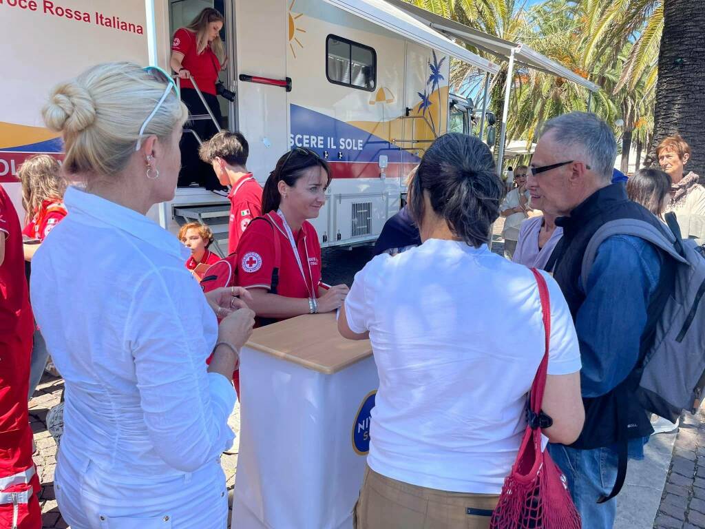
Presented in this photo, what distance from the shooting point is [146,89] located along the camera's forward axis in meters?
1.08

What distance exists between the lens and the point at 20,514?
2064 millimetres

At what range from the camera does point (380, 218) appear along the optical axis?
693 cm

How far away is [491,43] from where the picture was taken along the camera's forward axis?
6.89 m

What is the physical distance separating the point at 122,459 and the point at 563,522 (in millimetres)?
1059

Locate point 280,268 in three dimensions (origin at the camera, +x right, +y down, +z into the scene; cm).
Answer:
(-32, 2, 232)

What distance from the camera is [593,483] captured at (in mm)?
1700

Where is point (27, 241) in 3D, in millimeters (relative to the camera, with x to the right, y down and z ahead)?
(-1941, -138, 3078)

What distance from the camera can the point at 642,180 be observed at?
292 cm

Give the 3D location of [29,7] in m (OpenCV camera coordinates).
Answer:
(-2.02, -1.61, 3.24)

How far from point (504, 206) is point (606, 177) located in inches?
247

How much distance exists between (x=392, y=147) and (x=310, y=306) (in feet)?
16.8

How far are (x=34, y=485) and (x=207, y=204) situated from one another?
303 centimetres

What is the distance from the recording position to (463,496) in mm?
1238

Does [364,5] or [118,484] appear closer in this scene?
[118,484]

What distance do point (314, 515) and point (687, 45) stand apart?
6.53 m

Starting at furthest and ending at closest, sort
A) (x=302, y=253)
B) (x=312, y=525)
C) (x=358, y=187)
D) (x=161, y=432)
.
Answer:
1. (x=358, y=187)
2. (x=302, y=253)
3. (x=312, y=525)
4. (x=161, y=432)

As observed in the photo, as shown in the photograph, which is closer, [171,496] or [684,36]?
[171,496]

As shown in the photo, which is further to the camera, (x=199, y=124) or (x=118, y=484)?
(x=199, y=124)

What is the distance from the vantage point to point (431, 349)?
121cm

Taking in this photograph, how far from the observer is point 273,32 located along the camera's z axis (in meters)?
4.93

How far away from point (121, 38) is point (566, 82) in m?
20.2

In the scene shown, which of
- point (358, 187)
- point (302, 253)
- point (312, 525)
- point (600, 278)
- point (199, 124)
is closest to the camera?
point (600, 278)
